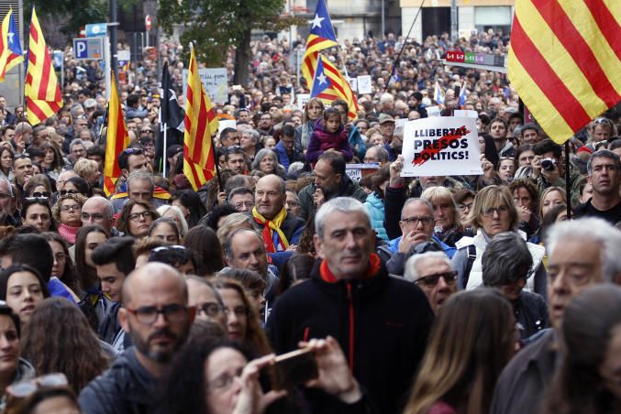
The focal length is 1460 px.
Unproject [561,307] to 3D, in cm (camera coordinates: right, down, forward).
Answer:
(75, 30, 437)

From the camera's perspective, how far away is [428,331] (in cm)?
557

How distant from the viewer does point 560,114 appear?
858 centimetres

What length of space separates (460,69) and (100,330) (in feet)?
143

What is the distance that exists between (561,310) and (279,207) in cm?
649

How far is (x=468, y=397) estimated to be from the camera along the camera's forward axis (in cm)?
495

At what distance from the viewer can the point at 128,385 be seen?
15.7 ft

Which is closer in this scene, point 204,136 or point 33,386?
point 33,386

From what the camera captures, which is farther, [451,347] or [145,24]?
[145,24]

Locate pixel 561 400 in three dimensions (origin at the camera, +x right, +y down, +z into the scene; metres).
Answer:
(0.64, 0.49, 3.72)

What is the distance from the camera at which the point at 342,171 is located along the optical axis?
11657mm

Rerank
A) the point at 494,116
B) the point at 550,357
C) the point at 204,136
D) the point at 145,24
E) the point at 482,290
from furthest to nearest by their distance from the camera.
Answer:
the point at 145,24 → the point at 494,116 → the point at 204,136 → the point at 482,290 → the point at 550,357

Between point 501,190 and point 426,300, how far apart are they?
3.91 metres

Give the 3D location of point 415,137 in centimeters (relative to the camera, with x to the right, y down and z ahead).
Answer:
(85, -57, 1195)

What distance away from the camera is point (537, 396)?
4.28 meters

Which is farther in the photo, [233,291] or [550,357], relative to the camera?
[233,291]

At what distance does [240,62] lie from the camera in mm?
43995

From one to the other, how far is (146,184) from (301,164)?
14.4 feet

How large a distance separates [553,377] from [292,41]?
6898 cm

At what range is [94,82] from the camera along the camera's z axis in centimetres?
4100

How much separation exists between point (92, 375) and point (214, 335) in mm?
1507

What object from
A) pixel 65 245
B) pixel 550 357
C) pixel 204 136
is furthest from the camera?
pixel 204 136

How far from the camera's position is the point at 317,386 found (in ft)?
15.4
